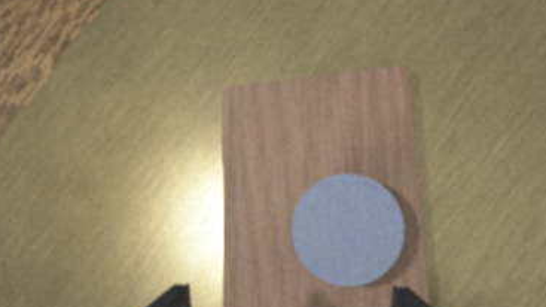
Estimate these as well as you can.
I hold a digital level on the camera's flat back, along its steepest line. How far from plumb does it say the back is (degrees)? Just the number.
69
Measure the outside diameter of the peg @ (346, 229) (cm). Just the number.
4.6
